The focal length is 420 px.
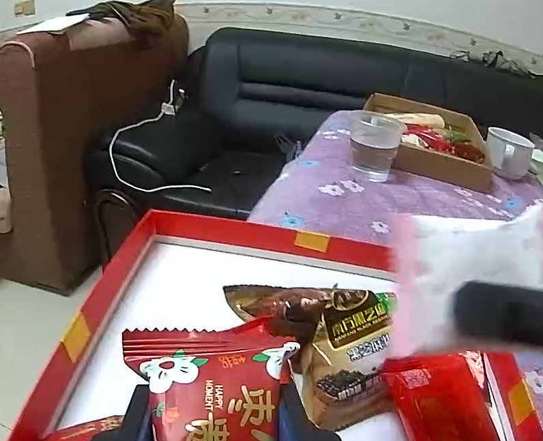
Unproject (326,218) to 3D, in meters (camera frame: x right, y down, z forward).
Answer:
(0.052, -0.003, 0.401)

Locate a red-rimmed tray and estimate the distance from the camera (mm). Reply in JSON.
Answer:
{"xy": [235, 236], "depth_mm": 321}

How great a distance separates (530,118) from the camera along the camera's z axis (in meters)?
1.41

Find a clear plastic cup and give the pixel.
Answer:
[376, 144]

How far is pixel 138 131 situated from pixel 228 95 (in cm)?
44.8

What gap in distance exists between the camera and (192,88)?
1651mm

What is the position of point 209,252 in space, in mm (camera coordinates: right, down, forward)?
(-47, 24, 321)

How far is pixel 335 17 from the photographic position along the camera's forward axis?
1677mm

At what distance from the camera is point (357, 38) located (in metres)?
1.70

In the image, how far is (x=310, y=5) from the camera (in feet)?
5.53

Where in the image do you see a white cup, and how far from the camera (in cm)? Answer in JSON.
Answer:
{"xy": [511, 151], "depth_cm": 56.9}

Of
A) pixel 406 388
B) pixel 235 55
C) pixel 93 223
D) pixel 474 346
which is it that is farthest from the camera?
pixel 235 55

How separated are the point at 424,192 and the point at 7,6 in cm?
259.6

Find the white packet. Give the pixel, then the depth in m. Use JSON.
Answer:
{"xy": [467, 264], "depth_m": 0.134}

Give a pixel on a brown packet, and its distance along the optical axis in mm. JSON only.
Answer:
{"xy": [344, 359], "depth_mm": 197}

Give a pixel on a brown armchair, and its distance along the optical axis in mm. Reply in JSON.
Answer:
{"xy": [71, 127], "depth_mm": 1193}

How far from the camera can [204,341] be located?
11.6 centimetres

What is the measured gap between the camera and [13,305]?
130.3cm

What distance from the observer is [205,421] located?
0.09 metres

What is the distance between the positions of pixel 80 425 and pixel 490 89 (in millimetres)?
1716

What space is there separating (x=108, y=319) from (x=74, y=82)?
3.747 ft

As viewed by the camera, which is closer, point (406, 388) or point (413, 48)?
point (406, 388)

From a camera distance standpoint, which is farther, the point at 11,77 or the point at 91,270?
the point at 91,270
